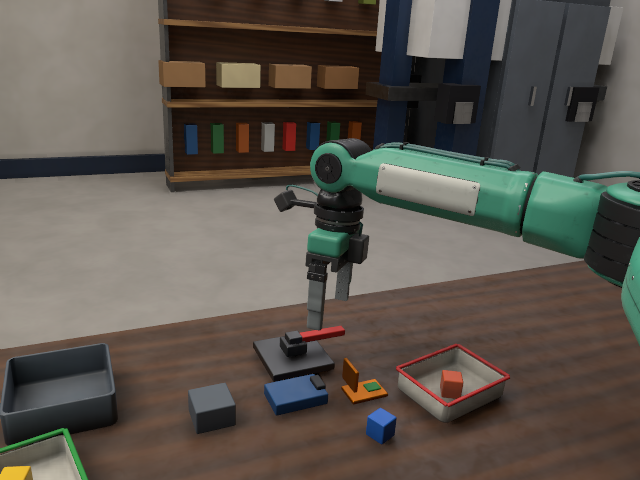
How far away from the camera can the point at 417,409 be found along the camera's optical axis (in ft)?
2.57

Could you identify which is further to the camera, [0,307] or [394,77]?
[394,77]

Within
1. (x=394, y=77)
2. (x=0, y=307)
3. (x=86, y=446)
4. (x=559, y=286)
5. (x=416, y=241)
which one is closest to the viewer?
(x=86, y=446)

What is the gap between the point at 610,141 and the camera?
5.05 meters

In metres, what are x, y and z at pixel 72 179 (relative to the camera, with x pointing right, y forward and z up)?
(-2.133, 4.796, 0.521)

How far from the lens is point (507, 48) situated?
4238mm

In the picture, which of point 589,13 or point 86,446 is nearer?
point 86,446

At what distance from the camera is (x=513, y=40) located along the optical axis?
4181mm

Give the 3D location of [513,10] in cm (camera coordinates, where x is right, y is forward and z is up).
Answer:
(144.0, 414.1, 170.8)

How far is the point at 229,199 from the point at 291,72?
1.18 meters

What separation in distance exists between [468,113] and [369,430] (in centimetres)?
382.2

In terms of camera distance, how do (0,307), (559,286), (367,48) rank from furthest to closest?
(367,48)
(0,307)
(559,286)

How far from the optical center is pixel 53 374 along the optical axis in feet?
2.60

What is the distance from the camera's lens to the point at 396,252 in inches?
142.90

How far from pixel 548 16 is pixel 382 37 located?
4.156 ft

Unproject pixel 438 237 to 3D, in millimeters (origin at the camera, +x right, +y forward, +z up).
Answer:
(839, 3941, 18)

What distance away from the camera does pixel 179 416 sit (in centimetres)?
74.2

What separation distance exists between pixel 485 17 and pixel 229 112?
2.14m

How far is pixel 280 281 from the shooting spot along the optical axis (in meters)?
3.12

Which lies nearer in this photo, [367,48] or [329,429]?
[329,429]

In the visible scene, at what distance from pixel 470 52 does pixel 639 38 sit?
68.45 inches

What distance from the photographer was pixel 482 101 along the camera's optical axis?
4.29 meters

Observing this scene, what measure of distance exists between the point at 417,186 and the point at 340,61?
14.865ft
